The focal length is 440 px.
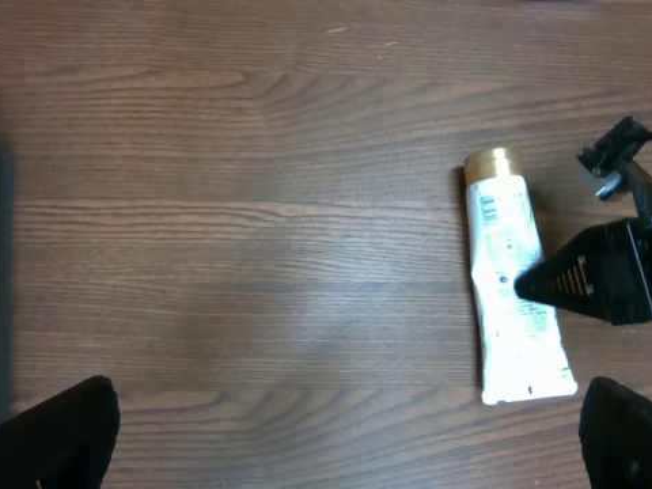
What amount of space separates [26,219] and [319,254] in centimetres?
25.5

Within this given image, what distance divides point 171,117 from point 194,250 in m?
0.12

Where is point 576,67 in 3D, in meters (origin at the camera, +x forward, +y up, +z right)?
(0.428, 0.177, 0.250)

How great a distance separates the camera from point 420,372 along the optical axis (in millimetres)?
382

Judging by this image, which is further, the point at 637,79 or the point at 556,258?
the point at 637,79

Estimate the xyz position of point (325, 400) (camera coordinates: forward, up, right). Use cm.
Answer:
(37.6, -13.3, 0.0)

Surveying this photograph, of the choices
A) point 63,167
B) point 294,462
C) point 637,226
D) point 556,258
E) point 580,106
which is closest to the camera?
point 637,226

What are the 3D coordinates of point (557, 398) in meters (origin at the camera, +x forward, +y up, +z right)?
(0.384, -0.138, 0.207)

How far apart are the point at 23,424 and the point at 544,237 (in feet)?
1.37

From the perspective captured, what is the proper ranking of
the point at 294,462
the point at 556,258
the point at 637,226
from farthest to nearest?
the point at 294,462, the point at 556,258, the point at 637,226

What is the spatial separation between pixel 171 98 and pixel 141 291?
176 mm

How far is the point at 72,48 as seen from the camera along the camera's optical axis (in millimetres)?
409

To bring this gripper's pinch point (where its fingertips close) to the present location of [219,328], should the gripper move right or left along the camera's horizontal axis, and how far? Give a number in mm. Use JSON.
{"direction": "left", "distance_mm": 93}

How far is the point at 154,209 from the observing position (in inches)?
15.43

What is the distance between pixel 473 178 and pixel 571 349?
0.590ft

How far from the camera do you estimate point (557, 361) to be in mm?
349

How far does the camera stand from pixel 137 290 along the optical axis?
382 mm

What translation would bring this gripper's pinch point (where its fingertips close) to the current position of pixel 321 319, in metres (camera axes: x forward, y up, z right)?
(0.290, -0.032, -0.006)

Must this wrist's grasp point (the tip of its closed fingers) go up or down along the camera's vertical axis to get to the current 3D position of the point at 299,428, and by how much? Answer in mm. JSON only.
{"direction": "down", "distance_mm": 122}

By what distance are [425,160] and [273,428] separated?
272mm

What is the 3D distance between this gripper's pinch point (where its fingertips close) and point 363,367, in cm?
29.6

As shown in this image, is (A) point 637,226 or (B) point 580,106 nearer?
(A) point 637,226

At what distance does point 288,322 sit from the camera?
0.38 m

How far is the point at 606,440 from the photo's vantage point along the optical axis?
0.256 ft

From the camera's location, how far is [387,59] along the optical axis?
1.379 feet

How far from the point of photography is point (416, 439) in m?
0.38
